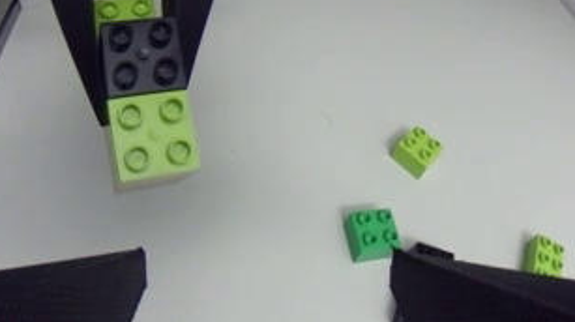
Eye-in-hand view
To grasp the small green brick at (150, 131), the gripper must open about 31mm.
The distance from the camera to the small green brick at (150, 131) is 151mm.
